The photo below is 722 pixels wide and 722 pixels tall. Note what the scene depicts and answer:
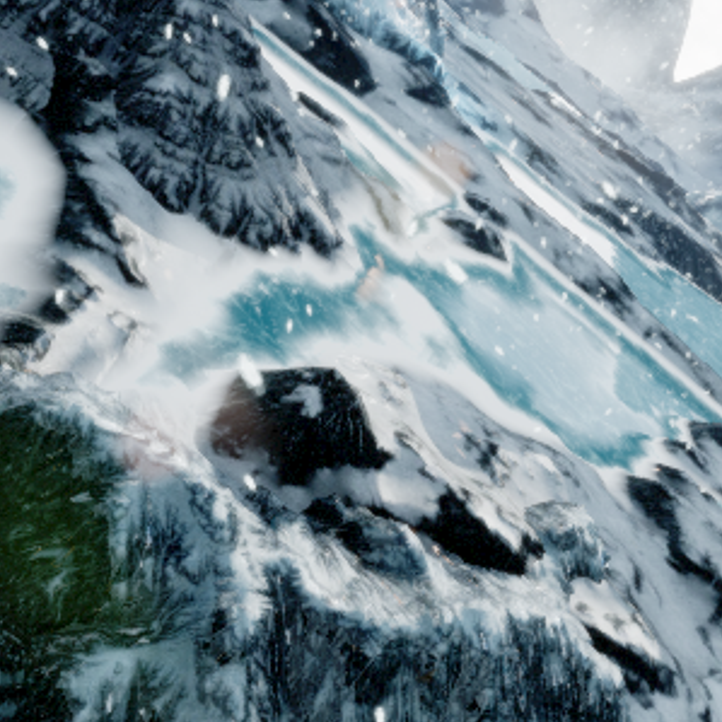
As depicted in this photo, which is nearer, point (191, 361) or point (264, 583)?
point (264, 583)

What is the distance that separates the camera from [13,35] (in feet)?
19.1

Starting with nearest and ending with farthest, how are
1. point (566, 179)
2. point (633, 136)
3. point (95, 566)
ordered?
1. point (95, 566)
2. point (566, 179)
3. point (633, 136)

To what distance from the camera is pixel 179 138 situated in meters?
6.31

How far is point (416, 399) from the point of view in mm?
6423

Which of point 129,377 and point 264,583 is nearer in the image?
point 264,583

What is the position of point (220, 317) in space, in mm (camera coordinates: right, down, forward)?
(-1091, -353, 5882)

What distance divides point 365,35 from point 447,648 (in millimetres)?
16445

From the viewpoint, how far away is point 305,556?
383 cm

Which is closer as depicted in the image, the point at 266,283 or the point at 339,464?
the point at 339,464

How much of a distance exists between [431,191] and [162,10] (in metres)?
6.93

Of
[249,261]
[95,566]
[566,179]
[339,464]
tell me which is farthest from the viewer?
[566,179]

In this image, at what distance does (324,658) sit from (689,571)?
488 centimetres

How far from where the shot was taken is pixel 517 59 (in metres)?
60.3

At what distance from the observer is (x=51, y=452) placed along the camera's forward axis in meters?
3.29

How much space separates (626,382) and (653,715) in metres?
7.79

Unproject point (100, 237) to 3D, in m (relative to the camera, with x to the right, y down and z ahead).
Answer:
(-1.74, -0.83, 4.99)

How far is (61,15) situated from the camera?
19.9 ft

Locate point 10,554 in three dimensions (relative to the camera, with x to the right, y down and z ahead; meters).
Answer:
(-1.40, 0.75, 3.08)

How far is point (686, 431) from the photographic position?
11.4m

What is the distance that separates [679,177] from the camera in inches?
2600

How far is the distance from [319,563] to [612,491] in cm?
488

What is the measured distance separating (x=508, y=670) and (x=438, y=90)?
1394cm
